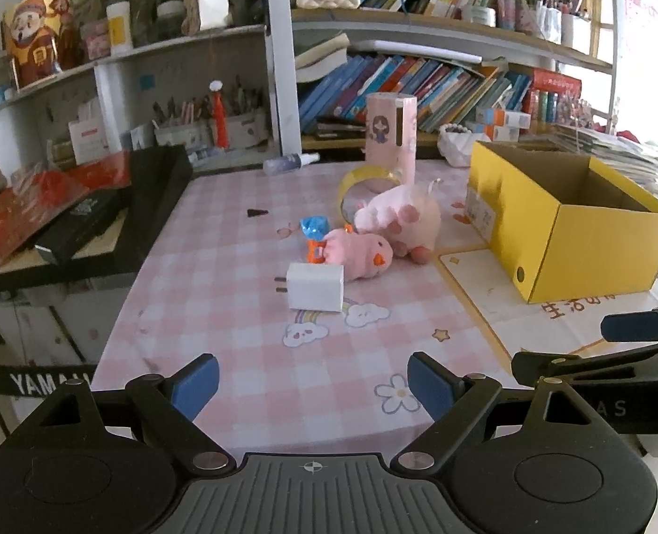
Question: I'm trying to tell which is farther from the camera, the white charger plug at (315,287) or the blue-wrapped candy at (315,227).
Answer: The blue-wrapped candy, by depth.

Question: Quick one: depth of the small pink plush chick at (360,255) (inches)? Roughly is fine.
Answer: Close to 14 inches.

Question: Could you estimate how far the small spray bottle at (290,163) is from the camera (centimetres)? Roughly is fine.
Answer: Approximately 66 centimetres.

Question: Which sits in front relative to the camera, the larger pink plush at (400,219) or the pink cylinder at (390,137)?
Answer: Going with the larger pink plush.

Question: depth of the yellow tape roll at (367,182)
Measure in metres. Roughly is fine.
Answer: 0.43 metres from the camera.

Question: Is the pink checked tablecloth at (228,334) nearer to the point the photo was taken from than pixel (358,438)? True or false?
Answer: false

